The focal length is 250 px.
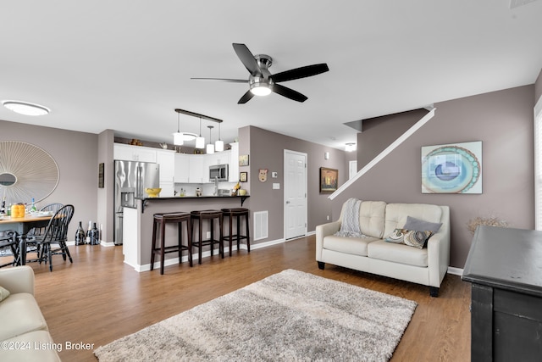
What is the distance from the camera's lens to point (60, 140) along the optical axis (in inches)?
204

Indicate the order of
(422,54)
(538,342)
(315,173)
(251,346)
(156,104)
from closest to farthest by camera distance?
1. (538,342)
2. (251,346)
3. (422,54)
4. (156,104)
5. (315,173)

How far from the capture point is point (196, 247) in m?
4.32

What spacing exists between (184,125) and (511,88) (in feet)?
16.4

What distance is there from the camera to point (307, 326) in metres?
2.13

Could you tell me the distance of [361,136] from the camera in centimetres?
527

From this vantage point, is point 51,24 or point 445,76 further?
point 445,76

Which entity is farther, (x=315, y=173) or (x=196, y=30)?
(x=315, y=173)

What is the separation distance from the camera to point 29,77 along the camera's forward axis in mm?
2793

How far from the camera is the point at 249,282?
316 cm

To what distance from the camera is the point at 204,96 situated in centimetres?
339

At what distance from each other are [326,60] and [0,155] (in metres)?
5.85

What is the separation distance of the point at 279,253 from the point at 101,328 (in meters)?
2.93

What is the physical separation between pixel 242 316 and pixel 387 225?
246 cm

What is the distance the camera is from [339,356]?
1.76 meters

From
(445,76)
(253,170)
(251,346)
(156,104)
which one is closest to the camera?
(251,346)

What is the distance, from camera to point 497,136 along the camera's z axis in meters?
3.26

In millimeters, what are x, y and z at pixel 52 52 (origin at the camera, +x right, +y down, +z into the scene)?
(-1991, -1163, 2299)

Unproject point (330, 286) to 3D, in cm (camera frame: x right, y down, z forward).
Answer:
(71, 125, 301)

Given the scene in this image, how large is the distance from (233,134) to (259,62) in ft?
11.5

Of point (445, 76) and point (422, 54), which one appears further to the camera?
point (445, 76)

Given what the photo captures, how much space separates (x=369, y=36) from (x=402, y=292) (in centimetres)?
268

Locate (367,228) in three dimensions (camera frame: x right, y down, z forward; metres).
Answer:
(1.46, 0.72, 3.81)
